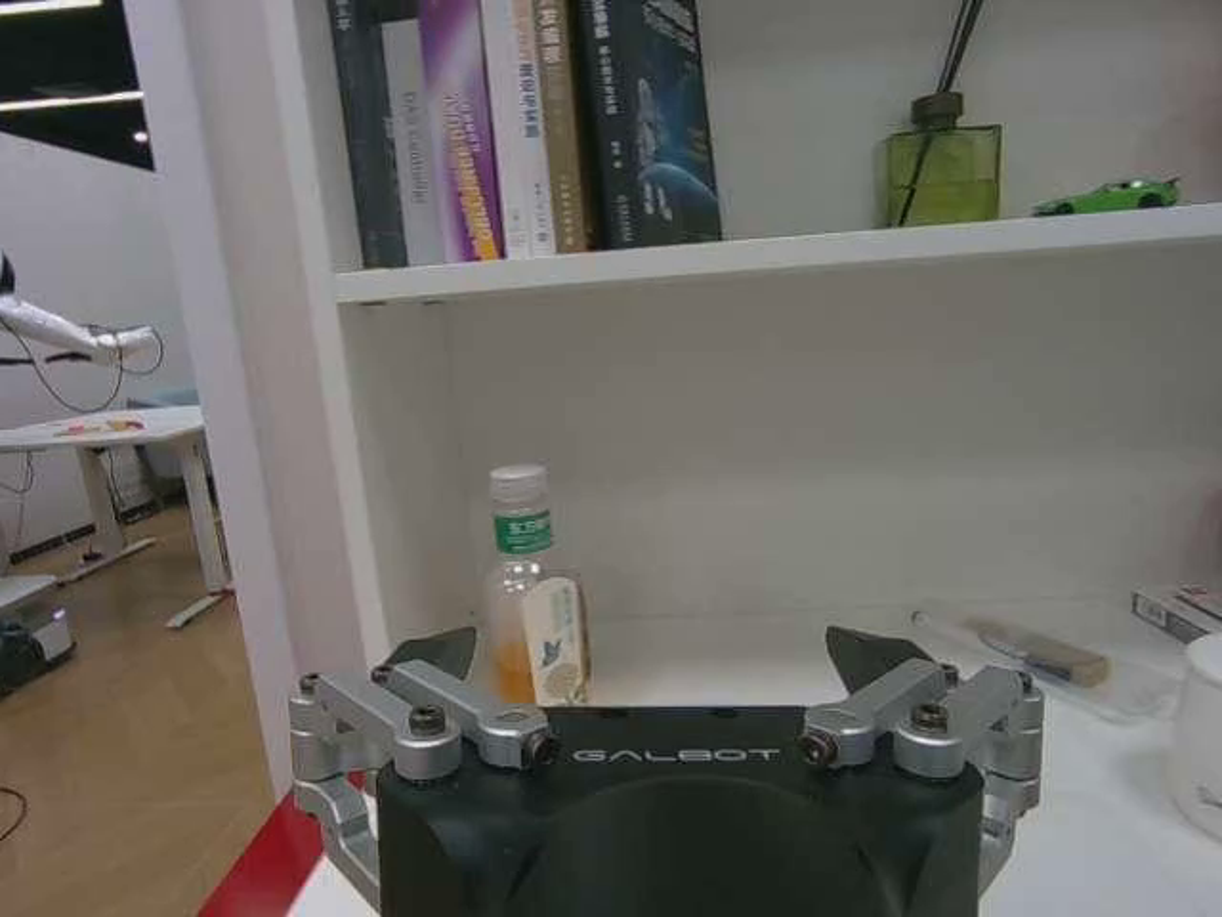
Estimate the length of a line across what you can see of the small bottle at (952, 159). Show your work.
True size: about 9.0 cm
Opposite edges: (886, 159), (999, 159)
Size in the image = 999 - 886 = 113 px
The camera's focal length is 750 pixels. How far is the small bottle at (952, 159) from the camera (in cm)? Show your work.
Depth = focal length * true size / size in the image = 750 * 9.0 / 113 = 59.7 cm
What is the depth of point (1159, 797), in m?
0.447
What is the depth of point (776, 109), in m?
0.651
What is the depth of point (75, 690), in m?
2.386
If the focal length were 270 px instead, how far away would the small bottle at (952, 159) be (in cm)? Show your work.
Depth = focal length * true size / size in the image = 270 * 9.0 / 113 = 21.5 cm
